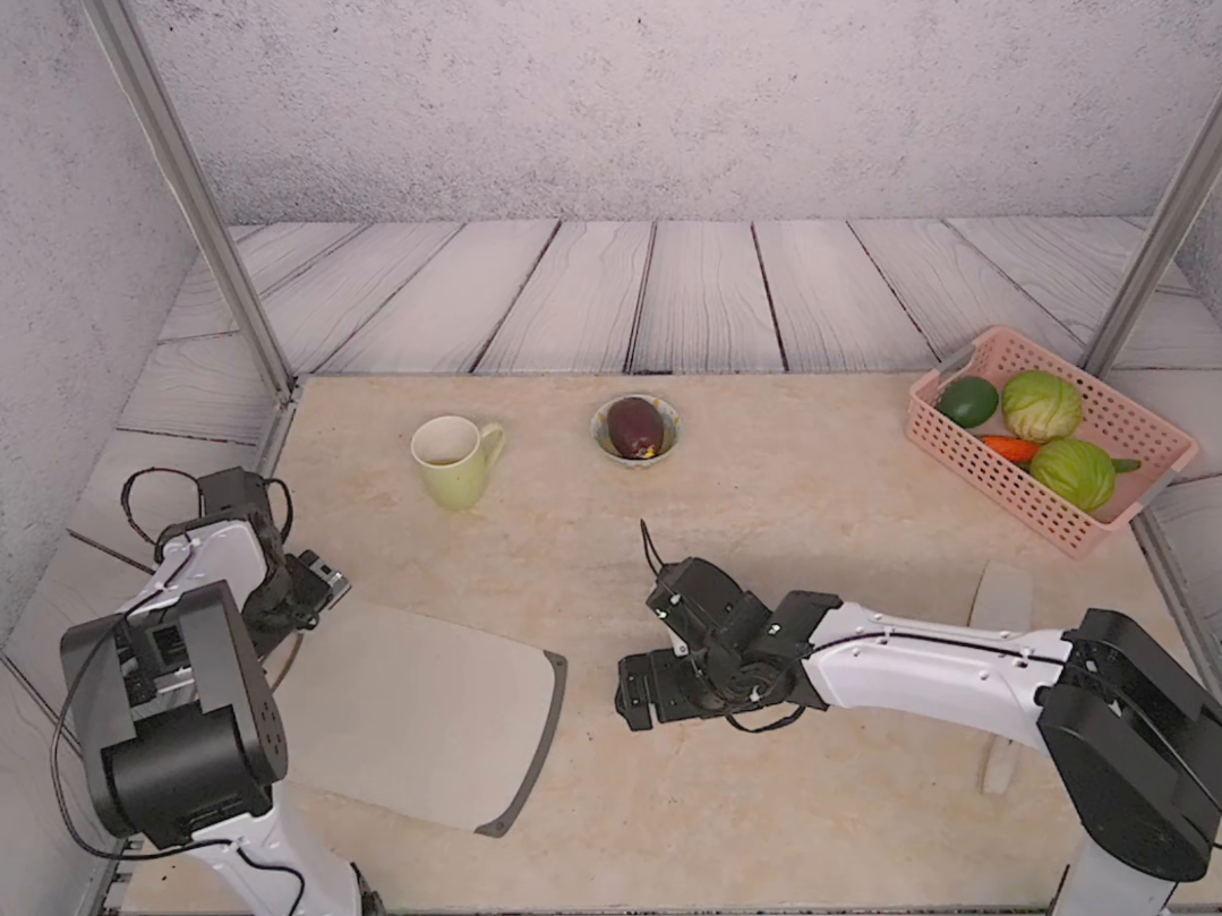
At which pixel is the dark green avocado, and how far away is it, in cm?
(968, 402), 115.1 cm
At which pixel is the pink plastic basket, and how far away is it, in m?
(1113, 418), 1.113 m
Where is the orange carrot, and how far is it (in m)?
(1011, 450), 1.113 m
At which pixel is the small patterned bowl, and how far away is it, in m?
(637, 431), 1.089 m
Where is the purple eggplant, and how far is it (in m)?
(635, 426), 1.100 m
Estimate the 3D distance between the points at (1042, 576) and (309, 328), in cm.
101.7
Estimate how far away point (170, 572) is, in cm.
59.3
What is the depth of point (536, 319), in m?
1.20
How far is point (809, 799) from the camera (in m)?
0.85
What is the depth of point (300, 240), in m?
1.10
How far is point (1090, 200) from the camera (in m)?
1.06
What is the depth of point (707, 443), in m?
1.16
